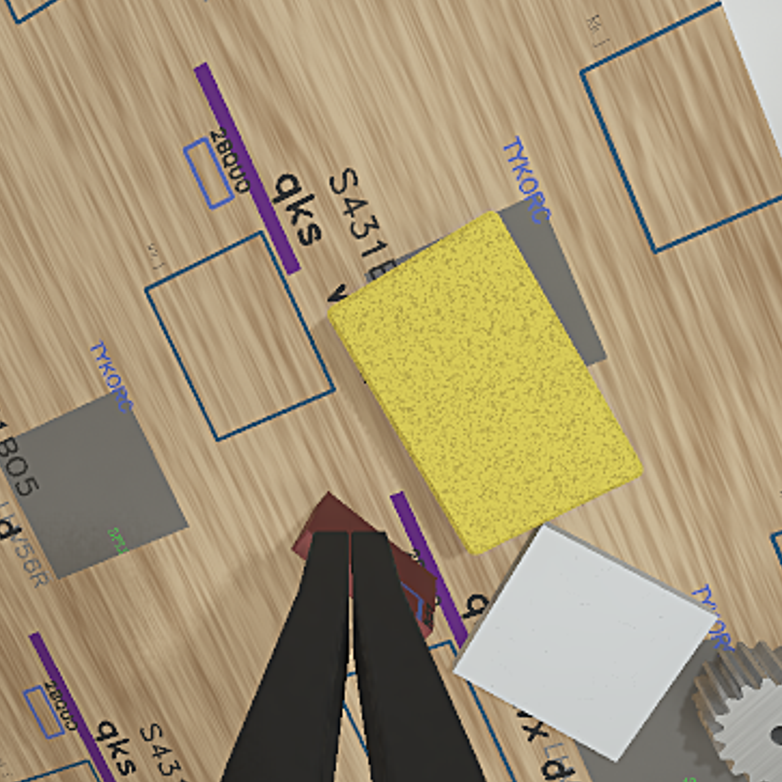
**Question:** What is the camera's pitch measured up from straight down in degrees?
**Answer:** 12 deg

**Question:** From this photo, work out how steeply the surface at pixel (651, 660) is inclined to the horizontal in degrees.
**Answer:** 0 deg

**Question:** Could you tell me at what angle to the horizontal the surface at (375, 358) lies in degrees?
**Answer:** 0 deg

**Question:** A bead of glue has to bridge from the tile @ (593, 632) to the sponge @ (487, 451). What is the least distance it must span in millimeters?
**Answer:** 8 mm

